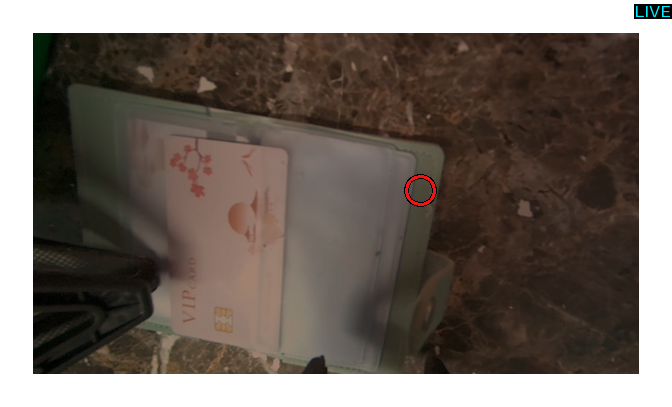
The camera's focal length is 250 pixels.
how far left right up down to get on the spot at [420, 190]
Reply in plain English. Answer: Correction is 0.021 metres to the right and 0.054 metres up.
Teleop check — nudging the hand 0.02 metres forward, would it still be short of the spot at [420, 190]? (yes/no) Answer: yes
